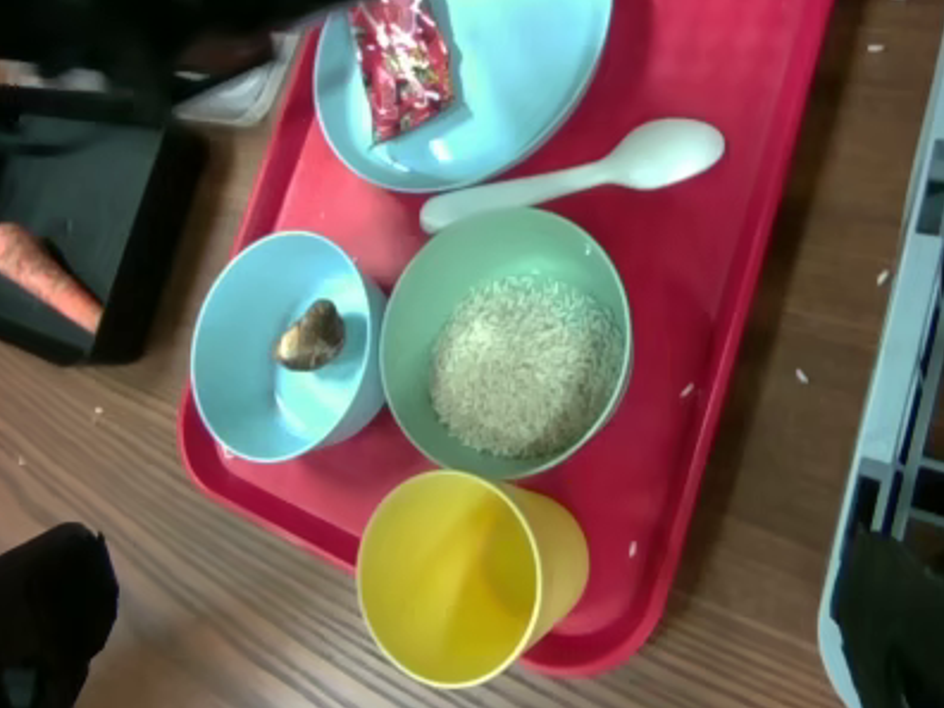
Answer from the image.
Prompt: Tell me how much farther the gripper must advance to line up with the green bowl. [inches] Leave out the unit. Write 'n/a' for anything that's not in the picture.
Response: 9.9

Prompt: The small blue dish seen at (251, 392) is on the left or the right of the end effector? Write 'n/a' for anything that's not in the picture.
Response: left

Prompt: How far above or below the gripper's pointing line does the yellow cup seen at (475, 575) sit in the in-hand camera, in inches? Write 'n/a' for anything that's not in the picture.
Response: down 7.5

